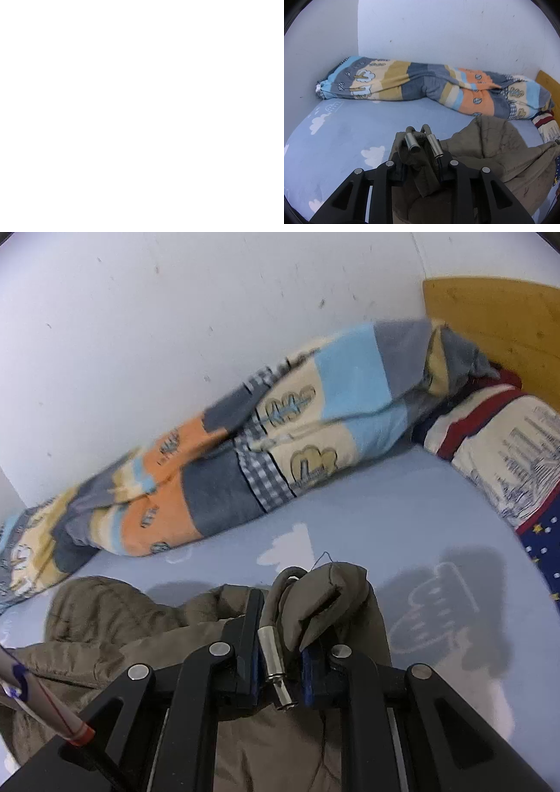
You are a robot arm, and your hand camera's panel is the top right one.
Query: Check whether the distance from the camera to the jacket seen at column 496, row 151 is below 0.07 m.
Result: nope
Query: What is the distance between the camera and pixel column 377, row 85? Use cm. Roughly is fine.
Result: I'd say 44 cm.
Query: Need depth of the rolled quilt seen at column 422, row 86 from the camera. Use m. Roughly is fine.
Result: Looks like 0.44 m.
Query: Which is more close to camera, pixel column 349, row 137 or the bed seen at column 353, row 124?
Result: Pixel column 349, row 137 is closest.
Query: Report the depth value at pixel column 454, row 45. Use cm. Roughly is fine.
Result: Around 67 cm.
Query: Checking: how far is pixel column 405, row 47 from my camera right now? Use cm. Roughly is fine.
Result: Roughly 73 cm from the viewpoint.
